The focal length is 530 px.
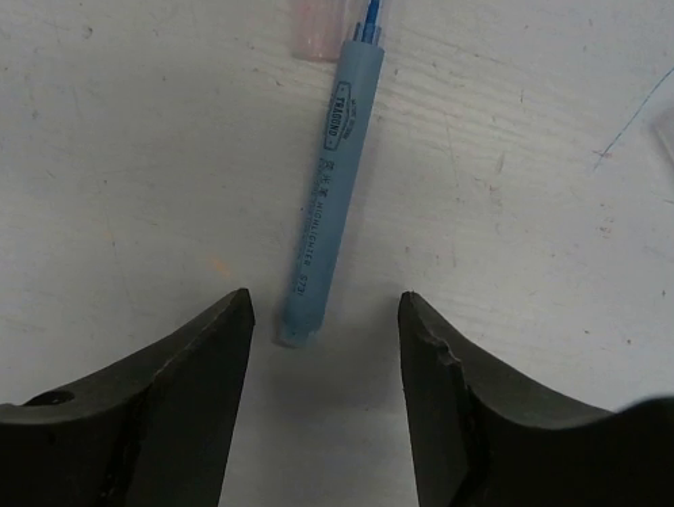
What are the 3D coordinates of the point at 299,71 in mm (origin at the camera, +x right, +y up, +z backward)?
(-10, 48, -139)

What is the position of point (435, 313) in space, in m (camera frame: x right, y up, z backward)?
(0.024, -0.014, -0.127)

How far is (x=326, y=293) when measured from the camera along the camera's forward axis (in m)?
0.146

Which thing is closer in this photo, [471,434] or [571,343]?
[471,434]

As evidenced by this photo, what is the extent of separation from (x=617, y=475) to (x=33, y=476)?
0.052m

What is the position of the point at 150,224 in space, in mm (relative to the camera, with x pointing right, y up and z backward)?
(-51, 8, -146)

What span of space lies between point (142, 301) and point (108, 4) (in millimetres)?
78

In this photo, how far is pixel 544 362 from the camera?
0.522 ft

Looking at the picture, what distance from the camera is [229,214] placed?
0.146 meters

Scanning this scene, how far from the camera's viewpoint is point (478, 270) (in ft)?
0.500

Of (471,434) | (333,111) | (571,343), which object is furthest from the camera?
(571,343)

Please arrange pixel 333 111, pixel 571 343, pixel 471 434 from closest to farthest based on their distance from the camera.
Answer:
1. pixel 471 434
2. pixel 333 111
3. pixel 571 343

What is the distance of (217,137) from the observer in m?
0.142

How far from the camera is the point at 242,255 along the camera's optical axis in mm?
149

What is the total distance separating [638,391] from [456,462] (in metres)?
0.117

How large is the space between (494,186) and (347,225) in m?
0.043

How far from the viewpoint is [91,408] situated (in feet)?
0.228

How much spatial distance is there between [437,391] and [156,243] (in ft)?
0.300

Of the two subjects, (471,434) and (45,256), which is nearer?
(471,434)

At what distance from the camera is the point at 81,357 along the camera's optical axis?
0.501 feet

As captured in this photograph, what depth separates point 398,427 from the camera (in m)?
0.162

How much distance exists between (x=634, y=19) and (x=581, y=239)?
61 millimetres
